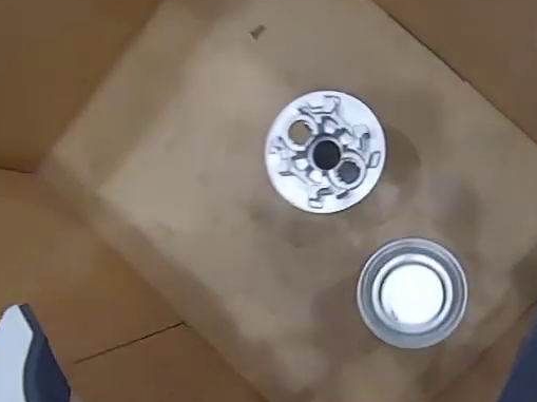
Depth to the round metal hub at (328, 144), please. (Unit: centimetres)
25.0 centimetres.
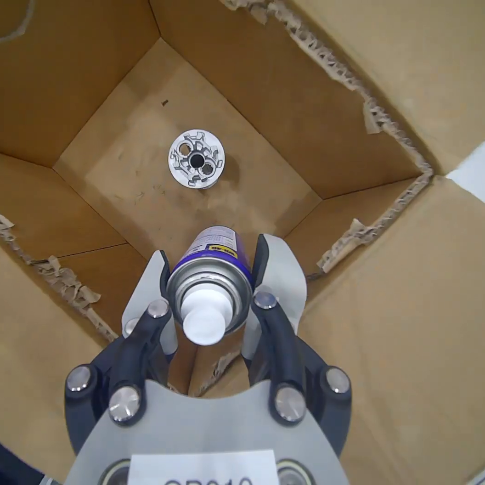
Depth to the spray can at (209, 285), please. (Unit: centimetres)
9.4 centimetres.
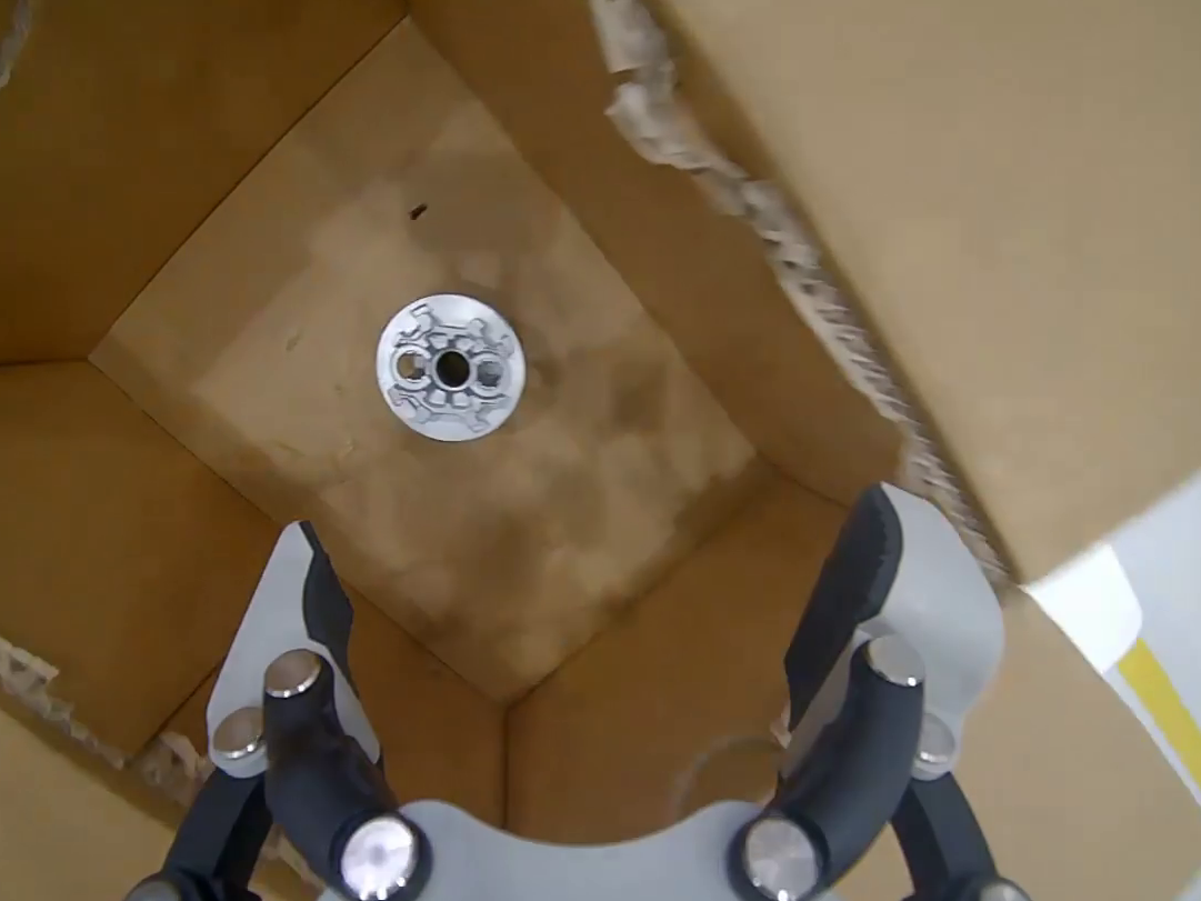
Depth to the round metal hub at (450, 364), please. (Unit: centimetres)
23.0 centimetres.
